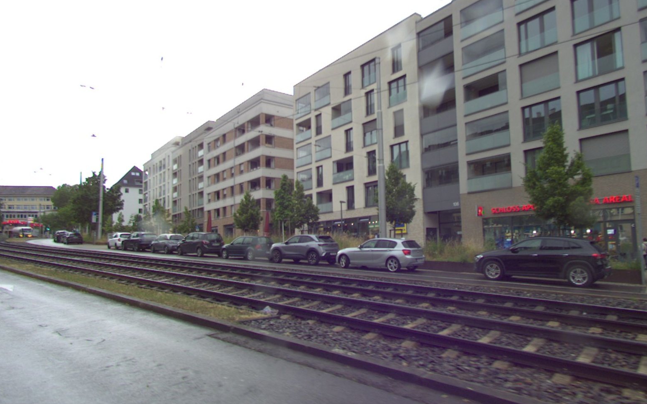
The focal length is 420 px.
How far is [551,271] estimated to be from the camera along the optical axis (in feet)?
45.6

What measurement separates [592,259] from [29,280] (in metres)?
17.2

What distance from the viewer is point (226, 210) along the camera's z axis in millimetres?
65654

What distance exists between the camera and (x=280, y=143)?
2329 inches

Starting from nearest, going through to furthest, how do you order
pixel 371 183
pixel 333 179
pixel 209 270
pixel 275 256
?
pixel 209 270
pixel 275 256
pixel 371 183
pixel 333 179

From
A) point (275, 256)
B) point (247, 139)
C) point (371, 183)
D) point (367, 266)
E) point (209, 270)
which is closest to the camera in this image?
point (209, 270)

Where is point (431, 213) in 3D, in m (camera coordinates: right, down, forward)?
(9.03, 0.93, 34.93)

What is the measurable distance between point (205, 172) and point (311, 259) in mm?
56816

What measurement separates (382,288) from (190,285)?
5.59 m

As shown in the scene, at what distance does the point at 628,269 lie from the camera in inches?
575

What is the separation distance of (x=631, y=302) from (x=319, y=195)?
38.9 metres

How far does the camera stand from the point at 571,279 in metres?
13.3

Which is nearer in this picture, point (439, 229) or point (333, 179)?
point (439, 229)

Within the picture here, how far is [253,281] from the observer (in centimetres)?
1296

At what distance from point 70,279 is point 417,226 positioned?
89.9 ft

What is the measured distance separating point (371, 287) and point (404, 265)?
19.4 ft

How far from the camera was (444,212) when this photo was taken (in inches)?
1398

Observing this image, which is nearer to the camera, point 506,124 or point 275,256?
point 275,256

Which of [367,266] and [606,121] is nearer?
[367,266]

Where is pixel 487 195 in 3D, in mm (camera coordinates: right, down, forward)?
(11663, -426, 29523)

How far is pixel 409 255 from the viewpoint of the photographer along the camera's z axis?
17396mm

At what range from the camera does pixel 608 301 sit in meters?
9.02

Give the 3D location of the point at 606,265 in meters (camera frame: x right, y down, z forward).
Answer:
(8.84, 1.91, 12.88)
